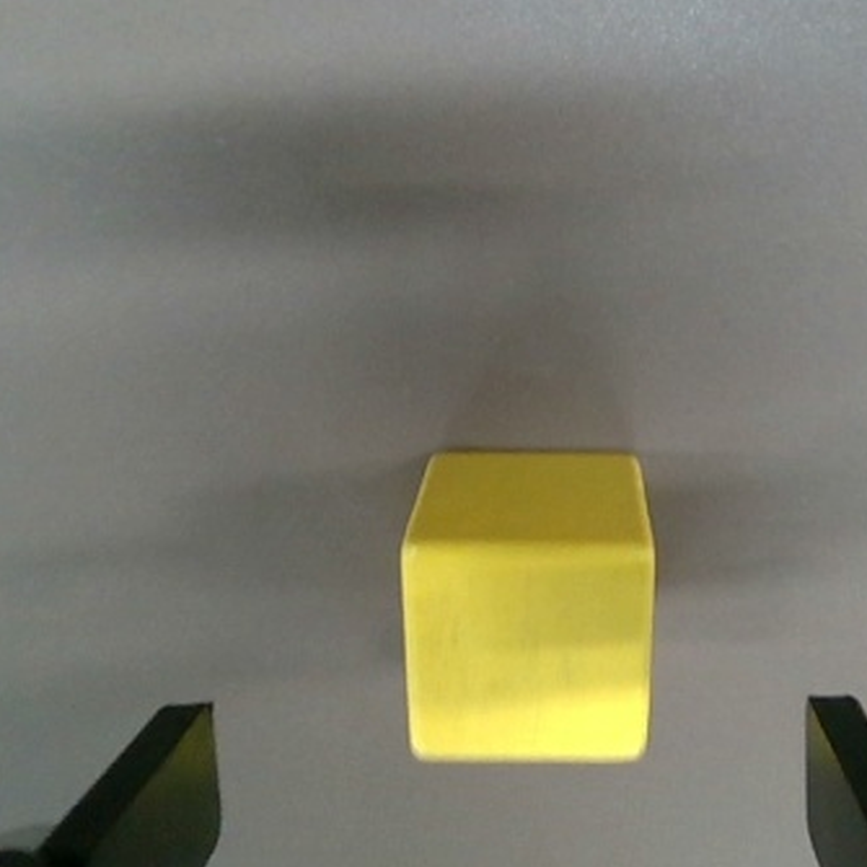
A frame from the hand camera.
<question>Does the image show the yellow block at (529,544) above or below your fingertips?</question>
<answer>The yellow block at (529,544) appears above the fingertips in the image.</answer>
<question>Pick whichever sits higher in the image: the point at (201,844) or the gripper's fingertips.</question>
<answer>In the image, the gripper's fingertips appear higher than the point at (201,844).</answer>
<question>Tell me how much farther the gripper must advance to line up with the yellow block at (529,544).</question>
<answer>37 mm from the fingertips.</answer>
